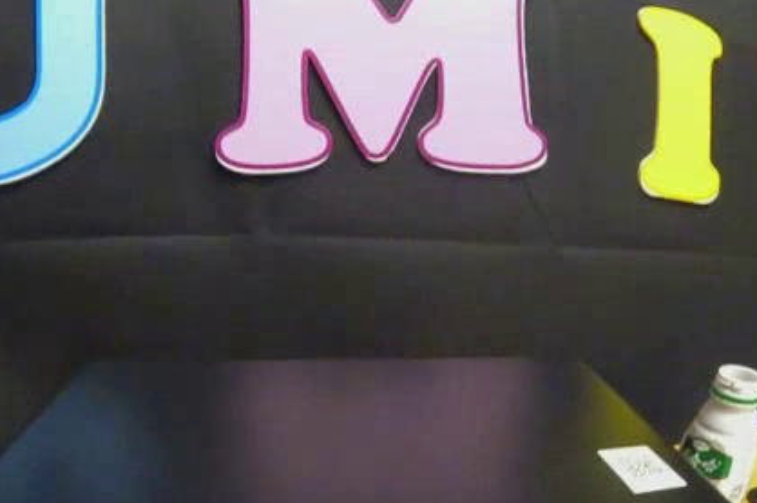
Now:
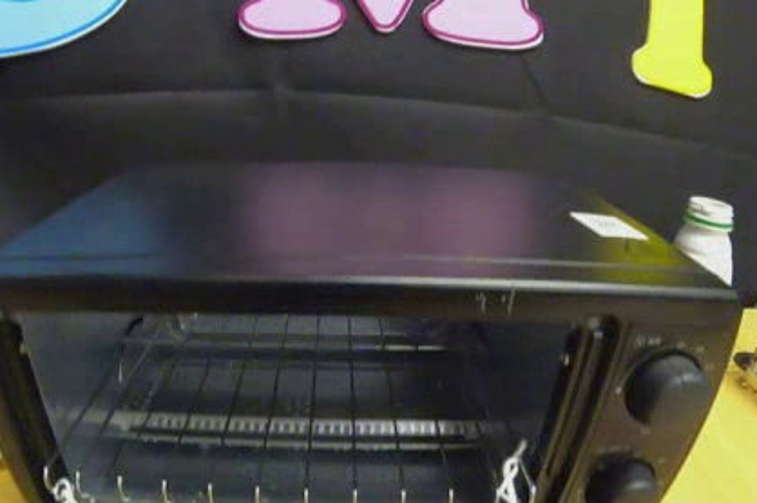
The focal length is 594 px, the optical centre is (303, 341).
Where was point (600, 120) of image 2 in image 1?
[605, 244]
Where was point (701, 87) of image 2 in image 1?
[709, 192]
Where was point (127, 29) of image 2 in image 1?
[93, 161]
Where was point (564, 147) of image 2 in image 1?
[568, 282]
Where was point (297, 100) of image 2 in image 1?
[281, 245]
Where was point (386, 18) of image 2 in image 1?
[378, 146]
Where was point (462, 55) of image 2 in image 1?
[460, 183]
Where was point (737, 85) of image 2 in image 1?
[744, 184]
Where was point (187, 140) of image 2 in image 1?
[162, 288]
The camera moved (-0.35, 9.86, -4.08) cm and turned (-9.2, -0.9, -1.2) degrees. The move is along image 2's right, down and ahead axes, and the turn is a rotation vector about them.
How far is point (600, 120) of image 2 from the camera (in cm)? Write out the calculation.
Same point in image 1: (605, 244)
Lens distortion: too large to triangulate
Estimated depth: about 66.3 cm
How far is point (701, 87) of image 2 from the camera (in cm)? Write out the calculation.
Same point in image 1: (709, 192)
Lens distortion: too large to triangulate
Estimated depth: about 65.0 cm
